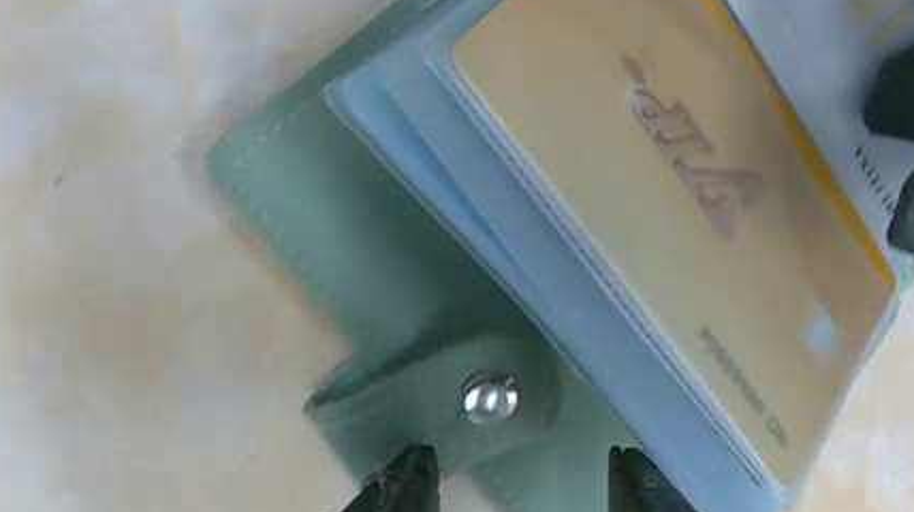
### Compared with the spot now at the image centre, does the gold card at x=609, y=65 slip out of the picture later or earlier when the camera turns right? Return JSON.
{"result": "later"}

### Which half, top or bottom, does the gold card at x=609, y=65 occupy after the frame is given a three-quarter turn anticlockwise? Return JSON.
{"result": "bottom"}

